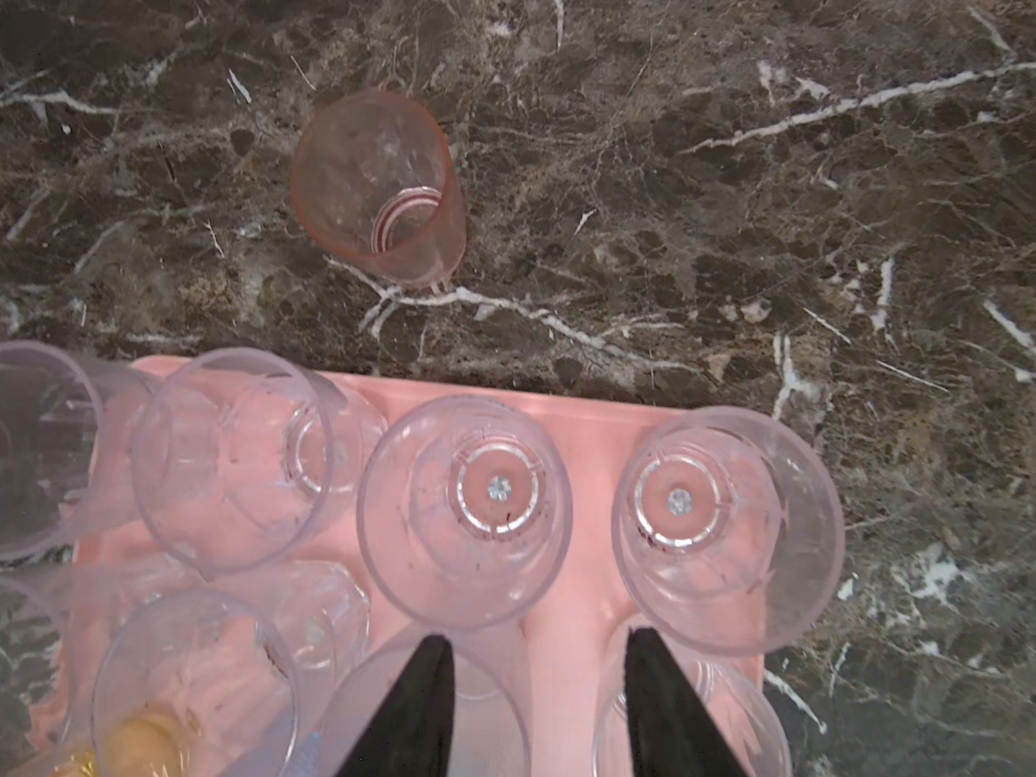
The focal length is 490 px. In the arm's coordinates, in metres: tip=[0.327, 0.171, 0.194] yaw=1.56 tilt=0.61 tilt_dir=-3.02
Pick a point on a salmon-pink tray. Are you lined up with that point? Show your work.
Salmon-pink tray: at (596, 429)
Going straight down, the gripper lands at: (557, 558)
Offset right in the image ≈ 0.017 m
Offset up in the image ≈ 0.047 m
Image right, in the arm's axes = (cos(yaw), sin(yaw)) = (cos(1.56), sin(1.56)) = (0.011, 1.000)
Image up, in the arm's axes = (-sin(yaw), cos(yaw)) = (-1.000, 0.011)
Move = offset right · image right + offset up · image up = 0.017 · (0.011, 1.000) + 0.047 · (-1.000, 0.011) = (-0.047, 0.018) m
New position = tip + move = (0.327, 0.171) + (-0.047, 0.018) = (0.280, 0.189) m
Length of the move = √((-0.047)² + 0.018²) = 0.050 m
Lined up (within 0.02 m)? 0.050 ≥ 0.02, so no
